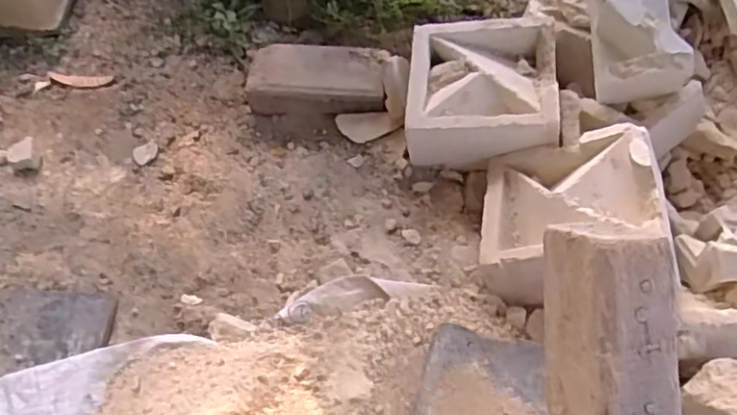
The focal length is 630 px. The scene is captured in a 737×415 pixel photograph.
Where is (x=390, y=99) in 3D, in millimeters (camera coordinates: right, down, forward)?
(31, -154, 914)

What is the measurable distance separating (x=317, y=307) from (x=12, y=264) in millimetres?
430

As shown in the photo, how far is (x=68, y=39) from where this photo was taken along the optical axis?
115.2 centimetres

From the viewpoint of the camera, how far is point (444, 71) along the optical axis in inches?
35.78

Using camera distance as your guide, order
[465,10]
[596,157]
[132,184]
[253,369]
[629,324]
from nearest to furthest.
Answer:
[629,324]
[253,369]
[596,157]
[132,184]
[465,10]

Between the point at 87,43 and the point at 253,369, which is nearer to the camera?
the point at 253,369

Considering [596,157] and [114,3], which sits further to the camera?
[114,3]

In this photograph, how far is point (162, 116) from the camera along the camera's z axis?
1009 millimetres

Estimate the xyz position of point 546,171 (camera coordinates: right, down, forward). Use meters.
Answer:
(0.232, -0.046, 0.826)

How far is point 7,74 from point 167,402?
0.729 metres

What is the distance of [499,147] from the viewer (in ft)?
2.740

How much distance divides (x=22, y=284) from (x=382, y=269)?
0.469 m

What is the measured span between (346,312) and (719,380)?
397 mm

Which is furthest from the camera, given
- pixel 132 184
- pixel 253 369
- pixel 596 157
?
pixel 132 184

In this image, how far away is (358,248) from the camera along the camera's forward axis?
2.703ft

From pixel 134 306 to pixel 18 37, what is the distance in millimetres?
641

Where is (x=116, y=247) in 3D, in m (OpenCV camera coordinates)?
(-0.341, 0.055, 0.859)

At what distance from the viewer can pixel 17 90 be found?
1.074m

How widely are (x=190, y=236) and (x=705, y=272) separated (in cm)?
64.8

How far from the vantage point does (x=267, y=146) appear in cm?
95.4

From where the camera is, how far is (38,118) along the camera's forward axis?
1.033m

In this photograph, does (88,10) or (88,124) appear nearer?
(88,124)

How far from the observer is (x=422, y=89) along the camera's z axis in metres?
0.890
